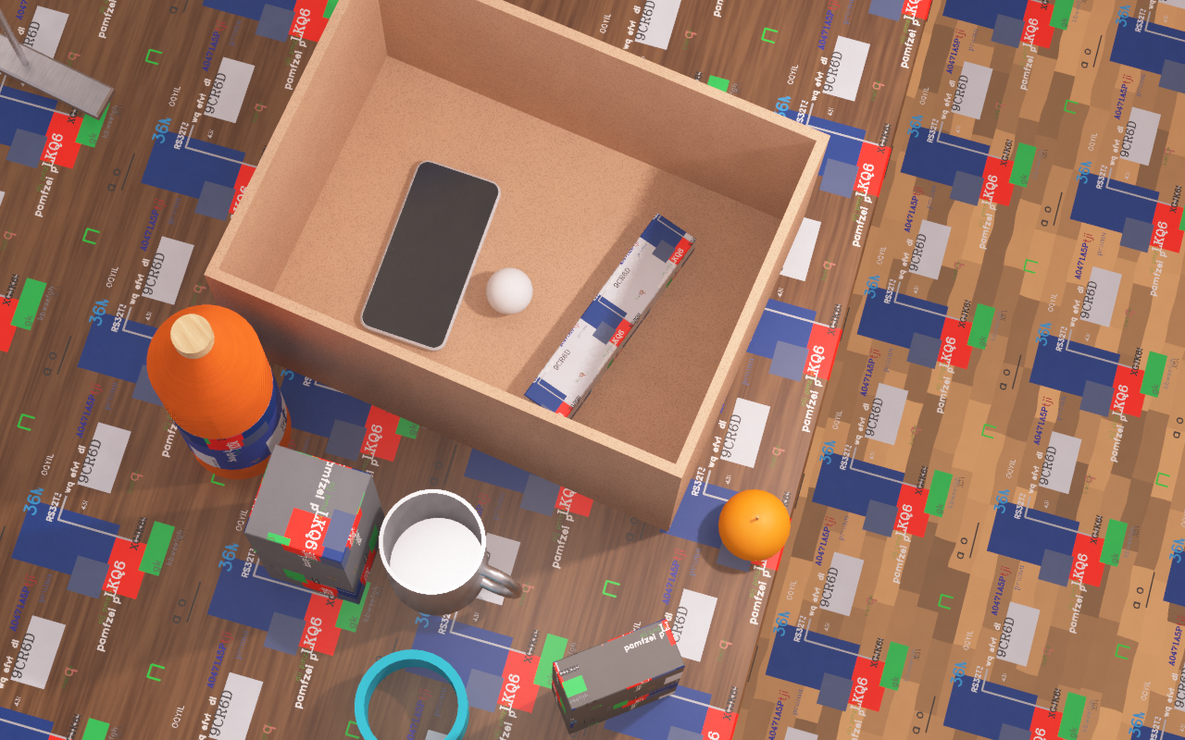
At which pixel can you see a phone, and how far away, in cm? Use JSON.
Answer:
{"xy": [430, 255], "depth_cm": 222.3}

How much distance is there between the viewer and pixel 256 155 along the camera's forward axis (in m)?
2.25

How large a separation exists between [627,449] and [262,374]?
0.28 m

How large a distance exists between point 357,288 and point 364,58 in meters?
0.20

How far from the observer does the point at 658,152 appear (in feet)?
7.27

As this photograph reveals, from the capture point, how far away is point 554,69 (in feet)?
7.00

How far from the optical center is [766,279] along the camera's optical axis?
200.6 centimetres

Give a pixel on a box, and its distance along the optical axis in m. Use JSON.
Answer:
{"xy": [612, 318], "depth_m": 2.185}

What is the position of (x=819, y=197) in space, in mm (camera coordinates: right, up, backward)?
(198, 150, -2254)

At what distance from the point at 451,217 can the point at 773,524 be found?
38.7 centimetres

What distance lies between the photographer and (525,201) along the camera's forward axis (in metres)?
2.25

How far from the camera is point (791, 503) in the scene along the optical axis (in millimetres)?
2187

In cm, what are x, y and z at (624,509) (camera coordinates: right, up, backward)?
(2.7, -11.6, -216.6)

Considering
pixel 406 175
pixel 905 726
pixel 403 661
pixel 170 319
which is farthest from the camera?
pixel 905 726

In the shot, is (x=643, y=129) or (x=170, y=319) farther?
(x=643, y=129)

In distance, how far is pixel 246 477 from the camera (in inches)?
85.82

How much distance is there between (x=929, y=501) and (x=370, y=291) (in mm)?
939

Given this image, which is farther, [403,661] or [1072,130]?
[1072,130]

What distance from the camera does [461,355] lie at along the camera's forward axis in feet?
7.25
